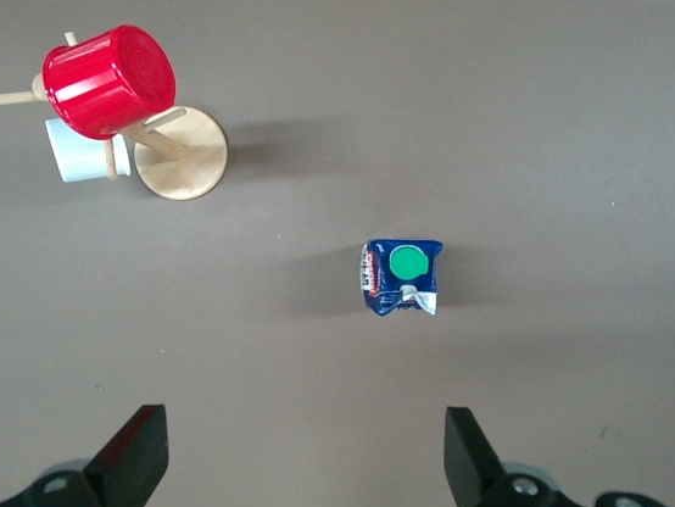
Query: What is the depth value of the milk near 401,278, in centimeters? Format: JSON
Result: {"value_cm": 44.1}
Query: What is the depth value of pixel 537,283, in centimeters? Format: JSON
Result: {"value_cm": 63.1}
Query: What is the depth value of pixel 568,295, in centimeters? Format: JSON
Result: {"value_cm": 63.0}
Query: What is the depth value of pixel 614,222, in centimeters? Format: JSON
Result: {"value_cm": 62.5}
